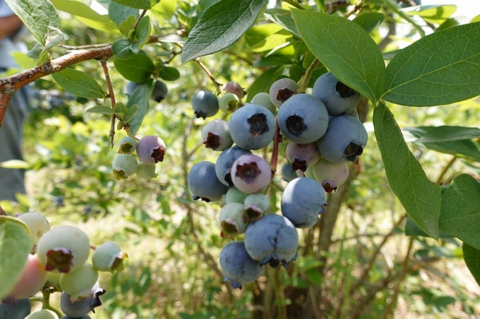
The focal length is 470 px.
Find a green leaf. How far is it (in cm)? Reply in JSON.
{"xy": [407, 174], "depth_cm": 15.0}
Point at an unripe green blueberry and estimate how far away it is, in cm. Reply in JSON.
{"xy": [63, 249], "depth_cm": 12.9}
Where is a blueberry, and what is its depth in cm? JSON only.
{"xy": [271, 240], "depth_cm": 12.5}
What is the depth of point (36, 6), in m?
0.162
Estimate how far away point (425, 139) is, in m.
0.209
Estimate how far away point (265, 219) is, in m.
0.128
